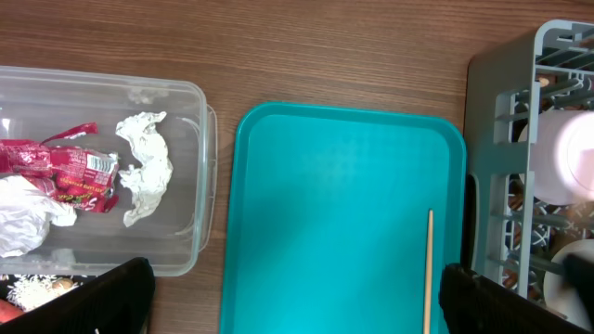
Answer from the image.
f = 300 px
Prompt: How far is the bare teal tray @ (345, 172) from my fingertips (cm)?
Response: 31.3 cm

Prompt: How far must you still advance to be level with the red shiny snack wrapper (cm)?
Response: 23.8 cm

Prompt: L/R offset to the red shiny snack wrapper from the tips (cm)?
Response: Left 26.5 cm

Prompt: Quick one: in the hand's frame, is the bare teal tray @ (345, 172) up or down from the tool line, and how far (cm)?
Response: Down 10.9 cm

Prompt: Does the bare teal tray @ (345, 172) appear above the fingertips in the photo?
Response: Yes

